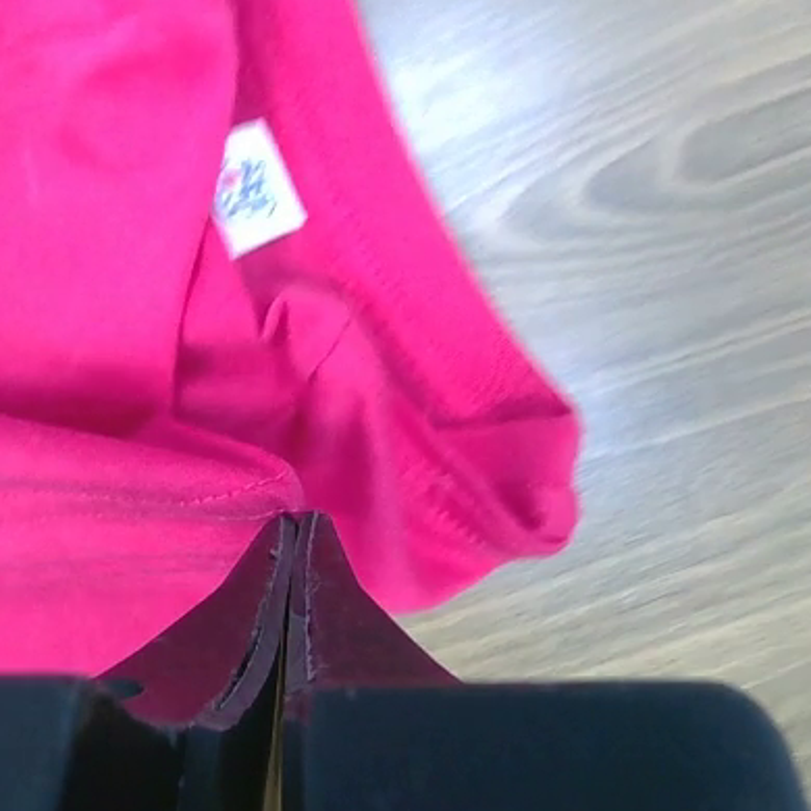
In this picture, how far from the camera is the white neck label? Use a full sentence.
The white neck label is at a depth of 18.9 centimeters.
How wide does the hand have to open to take the white neck label? Use a full sentence.
To grasp the white neck label, the gripper must open about 1.8 centimeters.
